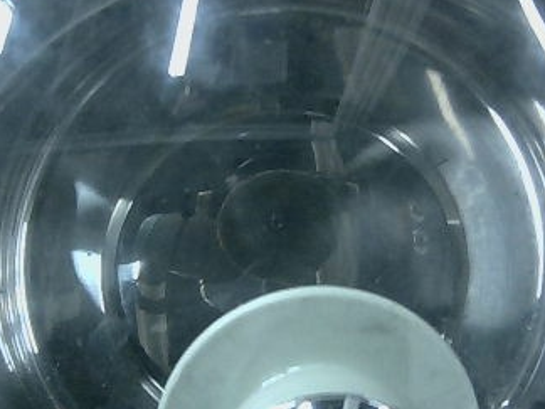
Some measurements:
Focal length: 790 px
Taking point (x=179, y=399) as the reference, point (x=246, y=22) is farther away by 4.5 cm.
The distance of point (x=179, y=399) from point (x=177, y=19) is about 9.4 cm.
Taking depth into account, point (x=217, y=376) and point (x=246, y=22) are 9.4 cm apart.
Point (x=155, y=12) is at a depth of 19.5 cm.
